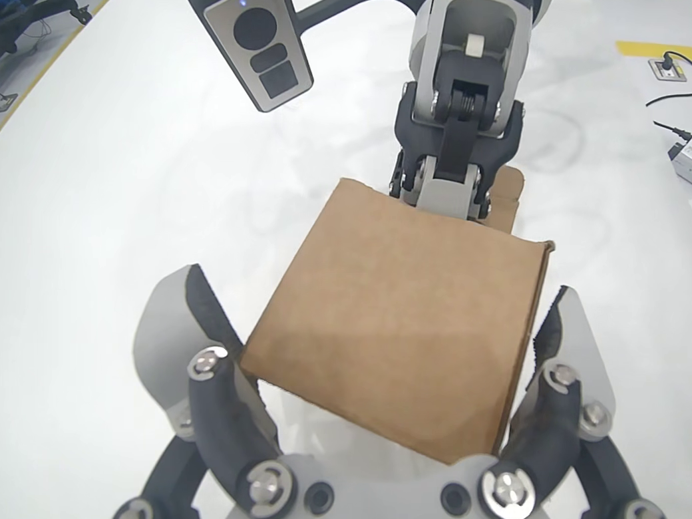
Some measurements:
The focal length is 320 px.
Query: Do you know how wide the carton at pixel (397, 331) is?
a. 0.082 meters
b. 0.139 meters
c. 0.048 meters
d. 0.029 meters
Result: a
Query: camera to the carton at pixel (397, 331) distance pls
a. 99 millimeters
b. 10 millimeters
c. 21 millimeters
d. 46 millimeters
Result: a
